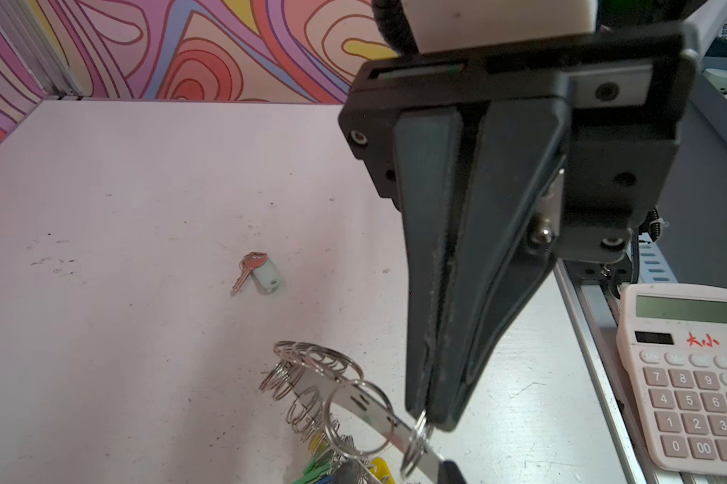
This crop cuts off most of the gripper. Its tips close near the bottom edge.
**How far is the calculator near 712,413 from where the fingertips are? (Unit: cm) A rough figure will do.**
It measures 33 cm.

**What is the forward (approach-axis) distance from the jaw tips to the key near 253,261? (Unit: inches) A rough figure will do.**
Around 12 in forward.

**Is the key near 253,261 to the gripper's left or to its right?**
For the key near 253,261, it's left.

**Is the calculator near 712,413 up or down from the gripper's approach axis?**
Shift down.

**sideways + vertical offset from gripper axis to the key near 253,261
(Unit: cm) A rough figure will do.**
It's 15 cm left and 7 cm down in the gripper's frame.

